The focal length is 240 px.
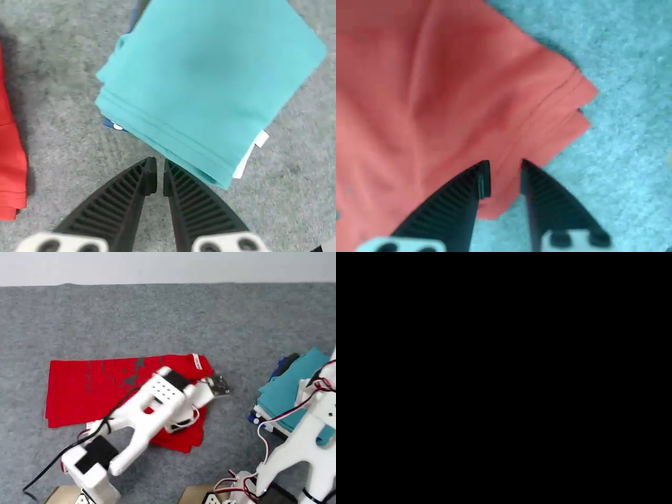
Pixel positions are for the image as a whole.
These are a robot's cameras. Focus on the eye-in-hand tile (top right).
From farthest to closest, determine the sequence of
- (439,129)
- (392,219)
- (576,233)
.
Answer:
(392,219) > (439,129) > (576,233)

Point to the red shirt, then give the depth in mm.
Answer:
[441,94], 137 mm

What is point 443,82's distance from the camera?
0.13 metres

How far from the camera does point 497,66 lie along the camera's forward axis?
0.427 feet

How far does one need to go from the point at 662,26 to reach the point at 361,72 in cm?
15.9

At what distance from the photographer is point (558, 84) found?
133 mm

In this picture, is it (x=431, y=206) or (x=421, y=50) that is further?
(x=421, y=50)

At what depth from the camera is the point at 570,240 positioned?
75 mm

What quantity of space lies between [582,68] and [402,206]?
14.3 centimetres

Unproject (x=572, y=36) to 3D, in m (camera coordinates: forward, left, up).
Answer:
(0.119, -0.035, 0.045)

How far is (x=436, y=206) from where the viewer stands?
9.5 centimetres

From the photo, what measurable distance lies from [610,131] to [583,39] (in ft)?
0.19

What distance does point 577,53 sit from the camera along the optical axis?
0.402ft

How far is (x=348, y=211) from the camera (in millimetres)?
167

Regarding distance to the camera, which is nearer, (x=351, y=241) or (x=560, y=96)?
(x=560, y=96)

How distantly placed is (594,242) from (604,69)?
8.8cm

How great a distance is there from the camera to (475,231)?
0.18 metres

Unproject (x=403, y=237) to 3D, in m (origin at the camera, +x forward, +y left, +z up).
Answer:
(0.079, 0.033, -0.037)
